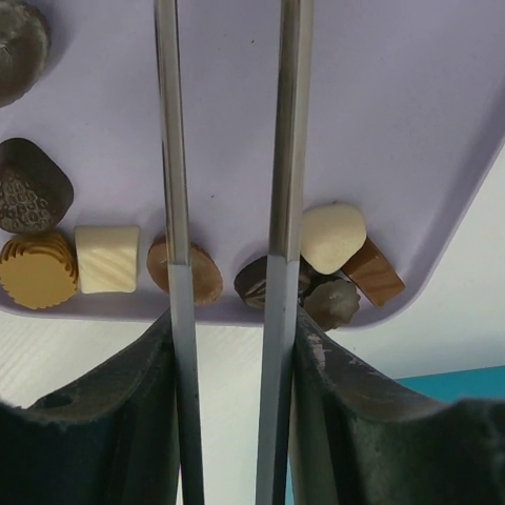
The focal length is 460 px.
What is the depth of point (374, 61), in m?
0.177
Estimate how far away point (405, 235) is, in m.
0.228
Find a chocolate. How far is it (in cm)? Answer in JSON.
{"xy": [27, 184], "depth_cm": 16.0}
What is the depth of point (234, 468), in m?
0.317
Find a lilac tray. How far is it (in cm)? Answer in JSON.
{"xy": [429, 65], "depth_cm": 18.2}
